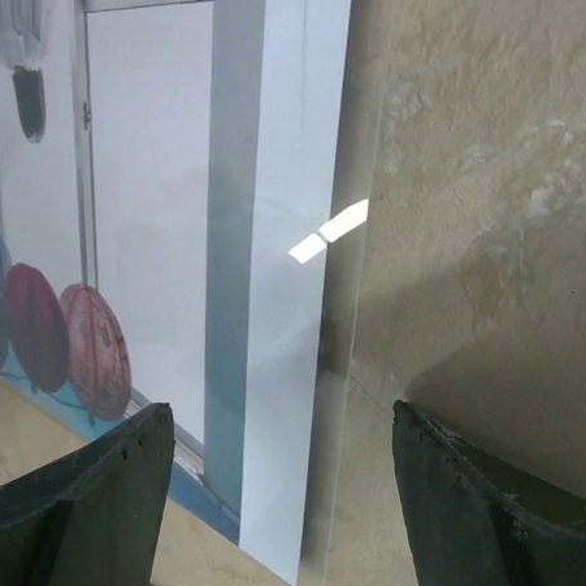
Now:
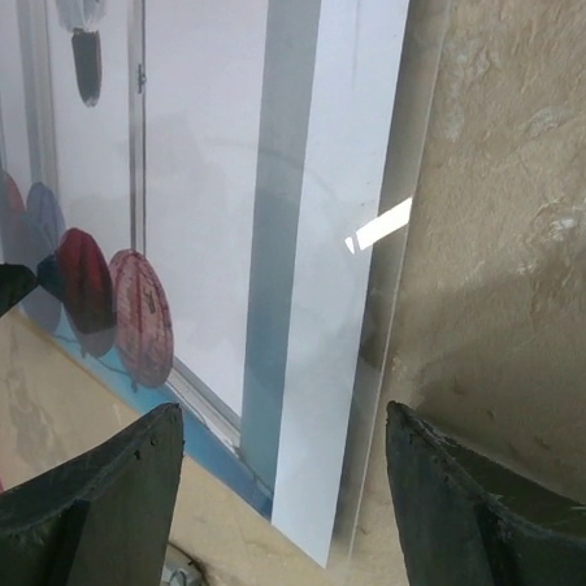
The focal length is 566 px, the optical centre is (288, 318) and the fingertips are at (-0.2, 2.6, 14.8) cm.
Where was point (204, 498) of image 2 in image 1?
[168, 528]
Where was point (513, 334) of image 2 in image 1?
[457, 352]
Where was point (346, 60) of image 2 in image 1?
[289, 100]
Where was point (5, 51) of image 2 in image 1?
out of view
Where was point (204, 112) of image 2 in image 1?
[152, 148]
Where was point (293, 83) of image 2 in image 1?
[239, 121]
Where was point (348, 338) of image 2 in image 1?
[306, 361]
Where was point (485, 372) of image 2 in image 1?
[434, 389]
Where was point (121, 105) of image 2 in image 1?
[67, 142]
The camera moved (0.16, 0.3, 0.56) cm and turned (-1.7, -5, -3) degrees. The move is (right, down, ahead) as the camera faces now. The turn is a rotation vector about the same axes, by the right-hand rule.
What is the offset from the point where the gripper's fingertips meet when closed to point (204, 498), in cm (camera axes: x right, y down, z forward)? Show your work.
In image 1: (168, 528)
Lens distortion: small
With the camera's turn undone = (168, 528) rotated by (1.7, 5, 3) degrees = (210, 501)
Parallax in x = 210 − 204 = 6 px, too small to triangulate
Depth ≈ 24.2 cm
Right of the camera = (x − centre x) × depth / focal length = (204 − 288) × 24.2 / 566 = -3.6 cm
Down from the camera = (y − centre y) × depth / focal length = (498 − 318) × 24.2 / 566 = 7.7 cm
Offset = (right, down, depth) − fingertips = (-3.6, 7.7, 24.2) − (-0.2, 2.6, 14.8) = (-3.4, 5.1, 9.4) cm
Would closing now pinch that exact spot? no
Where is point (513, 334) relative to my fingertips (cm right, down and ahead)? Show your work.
In image 1: (457, 352)
Lens distortion: small
With the camera's turn undone = (457, 352) rotated by (1.7, 5, 3) degrees = (510, 346)
Parallax in y = 346 − 334 = 12 px
Pixels from centre = 346 − 318 = 28 px
Depth = (focal length × move down − pixels from centre × move ahead) / parallax = (566 × 0.3 − 28 × 0.56) / 12 = (169.8 − 15.68) / 12 = 154.12 / 12 = 12.8 cm
Right of the camera = (x − centre x) × depth / focal length = (513 − 288) × 12.8 / 566 = 5.1 cm
Down from the camera = (y − centre y) × depth / focal length = (334 − 318) × 12.8 / 566 = 0.4 cm
Offset = (right, down, depth) − fingertips = (5.1, 0.4, 12.8) − (-0.2, 2.6, 14.8) = (5.3, -2.2, -2.0) cm
Would closing now pinch that exact spot? no
